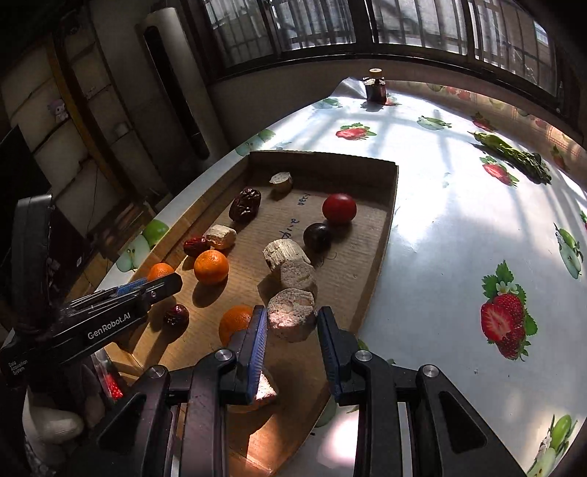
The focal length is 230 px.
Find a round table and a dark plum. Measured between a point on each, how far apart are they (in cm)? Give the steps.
Round table: pixel (458, 228), depth: about 18.0 cm
Dark plum: pixel (317, 237), depth: about 18.6 cm
Offset across the image: about 14.7 cm
Depth offset = 18.6 - 18.0 = 0.6 cm
Distance = sqrt(offset across the image^2 + depth offset^2) = sqrt(14.7^2 + 0.6^2) = 14.7 cm
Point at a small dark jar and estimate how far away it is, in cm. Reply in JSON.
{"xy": [375, 88], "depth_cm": 42.6}
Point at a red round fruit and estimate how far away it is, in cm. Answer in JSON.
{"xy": [339, 208], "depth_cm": 19.6}
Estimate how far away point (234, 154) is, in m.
0.328
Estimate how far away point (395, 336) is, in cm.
14.0
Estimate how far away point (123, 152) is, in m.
1.285
